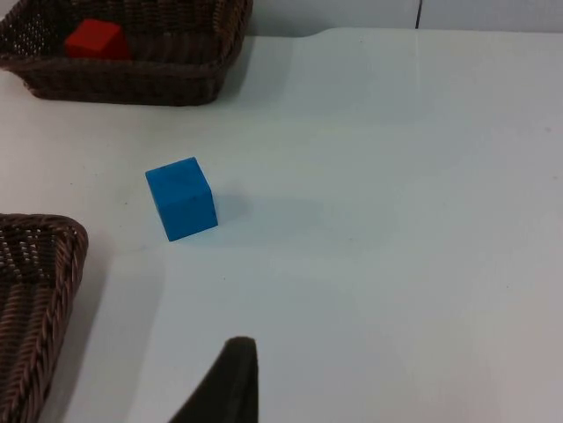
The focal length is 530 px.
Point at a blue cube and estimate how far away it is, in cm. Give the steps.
Pixel: (180, 189)
Opposite edges: (172, 164), (195, 233)
Span in the image = √((195 − 172)² + (233 − 164)²) = 73 px
Actual span ≈ 6.8 cm
Distance from the camera = focal length × actual span / span in the image = 530 × 6.8 / 73 = 49.4 cm
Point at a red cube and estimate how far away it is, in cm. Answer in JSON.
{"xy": [97, 39], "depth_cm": 61.2}
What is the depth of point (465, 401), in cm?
39.4
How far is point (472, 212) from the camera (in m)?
0.51
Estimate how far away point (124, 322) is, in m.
0.45
